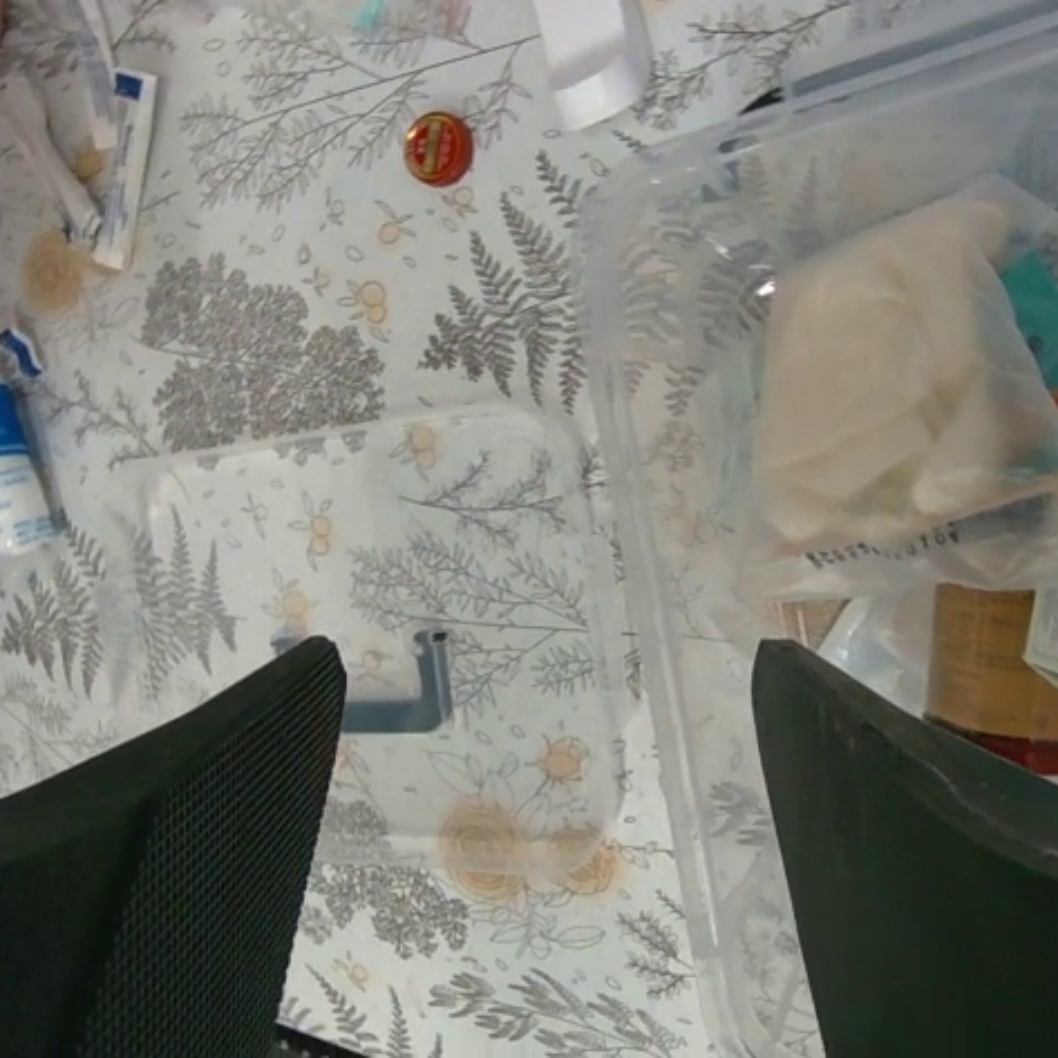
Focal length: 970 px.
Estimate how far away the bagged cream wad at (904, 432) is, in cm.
25.2
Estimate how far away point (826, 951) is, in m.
0.112
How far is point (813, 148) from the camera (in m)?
0.306
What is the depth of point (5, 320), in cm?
46.1
